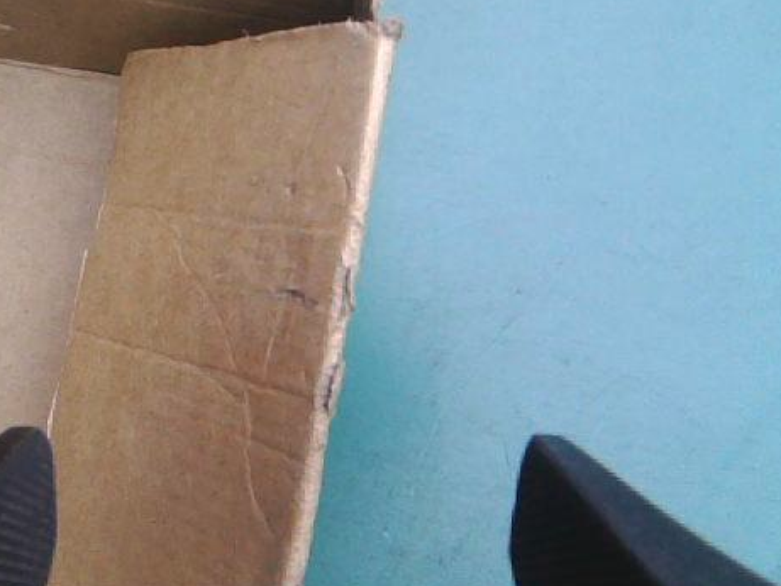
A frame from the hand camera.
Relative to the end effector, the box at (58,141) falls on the left.
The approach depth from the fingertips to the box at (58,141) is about 0.18 meters.
